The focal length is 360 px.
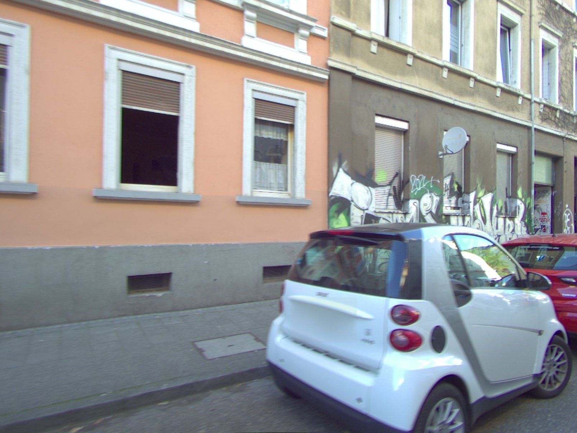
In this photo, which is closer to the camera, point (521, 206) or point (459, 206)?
point (459, 206)

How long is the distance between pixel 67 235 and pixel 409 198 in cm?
708

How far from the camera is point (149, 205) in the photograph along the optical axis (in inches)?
211

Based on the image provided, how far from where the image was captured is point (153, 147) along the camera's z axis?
10.7 meters

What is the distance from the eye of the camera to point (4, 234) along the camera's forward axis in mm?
4404

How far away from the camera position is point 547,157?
42.2 feet

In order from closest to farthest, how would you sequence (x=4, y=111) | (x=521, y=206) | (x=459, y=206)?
(x=4, y=111)
(x=459, y=206)
(x=521, y=206)

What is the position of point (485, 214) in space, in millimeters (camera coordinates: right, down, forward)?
(5616, -67, 10315)

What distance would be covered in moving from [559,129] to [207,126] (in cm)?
1286

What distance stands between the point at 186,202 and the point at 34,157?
6.86 ft

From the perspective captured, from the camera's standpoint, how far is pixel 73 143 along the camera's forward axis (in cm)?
484

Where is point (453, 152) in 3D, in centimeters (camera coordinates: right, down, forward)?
(453, -169, 988)

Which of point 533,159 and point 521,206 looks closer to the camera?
point 521,206

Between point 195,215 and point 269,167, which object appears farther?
point 269,167

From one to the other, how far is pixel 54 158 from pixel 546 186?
1508 cm

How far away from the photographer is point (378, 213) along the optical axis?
8023 millimetres

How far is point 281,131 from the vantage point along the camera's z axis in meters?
6.99

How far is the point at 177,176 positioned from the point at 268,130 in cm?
205

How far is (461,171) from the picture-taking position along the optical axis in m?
9.99

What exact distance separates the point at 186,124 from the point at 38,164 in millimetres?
2117

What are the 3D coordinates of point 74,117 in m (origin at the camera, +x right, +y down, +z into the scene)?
(-2.97, -1.31, 4.84)

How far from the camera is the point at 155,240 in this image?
17.8ft

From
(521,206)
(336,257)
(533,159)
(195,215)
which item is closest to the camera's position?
(336,257)
